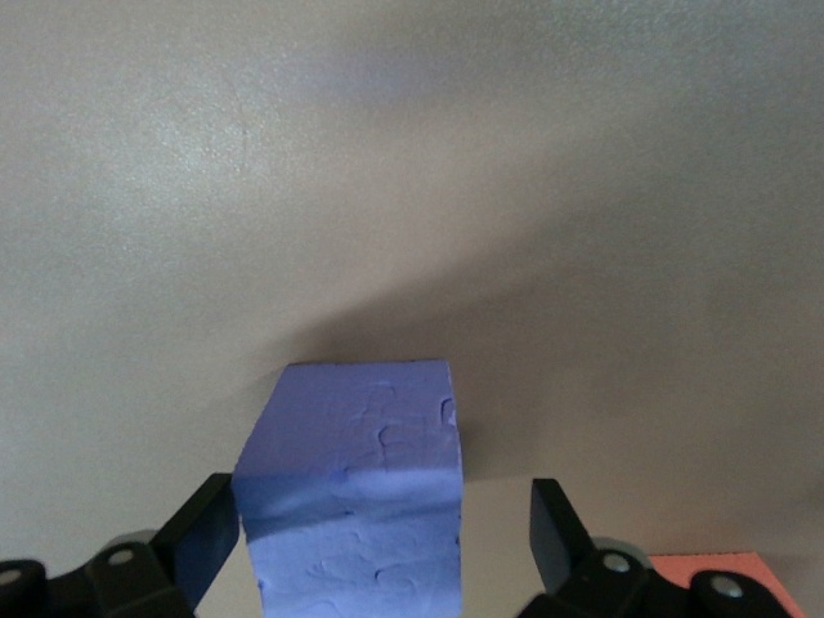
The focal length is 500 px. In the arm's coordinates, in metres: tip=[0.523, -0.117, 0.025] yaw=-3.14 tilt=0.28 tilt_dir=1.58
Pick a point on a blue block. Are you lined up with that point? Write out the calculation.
Blue block: pixel (348, 482)
Going straight down, the gripper lands at: (384, 503)
Gap right in the picture: about -0.006 m
Gap up in the picture: about 0.033 m
Picture right, in the arm's axes = (cos(yaw), sin(yaw)) = (cos(-3.14), sin(-3.14)) = (-1.000, -0.002)
Picture up, in the arm's axes = (-sin(yaw), cos(yaw)) = (0.002, -1.000)
Move = gap right * picture right + gap up * picture up = -0.006 * (-1.000, -0.002) + 0.033 * (0.002, -1.000) = (0.006, -0.033) m
Target = tip + move = (0.523, -0.117) + (0.006, -0.033) = (0.529, -0.150) m
Distance to move = sqrt(0.006^2 + (-0.033)^2) = 0.034 m
Lined up (within 0.02 m)? 0.034 >= 0.02, so no
